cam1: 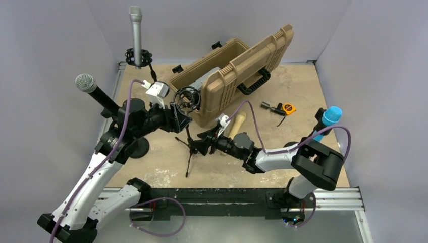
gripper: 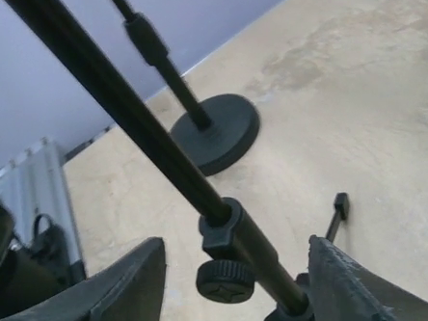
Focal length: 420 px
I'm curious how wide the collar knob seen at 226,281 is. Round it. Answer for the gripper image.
about 0.02 m
